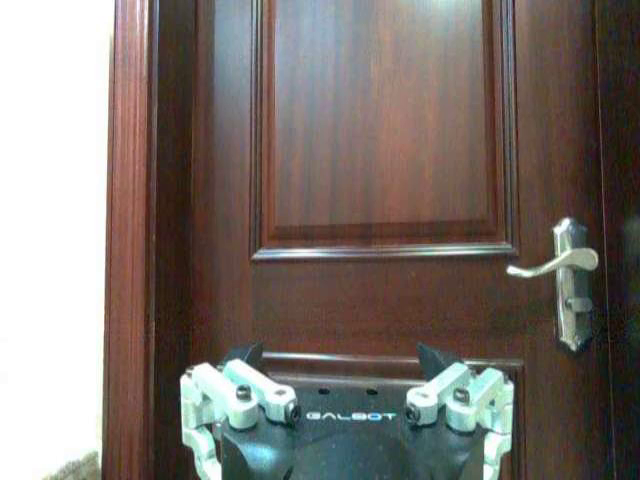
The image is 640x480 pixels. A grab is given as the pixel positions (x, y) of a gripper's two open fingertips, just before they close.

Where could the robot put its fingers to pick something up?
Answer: [[541, 250], [544, 280]]

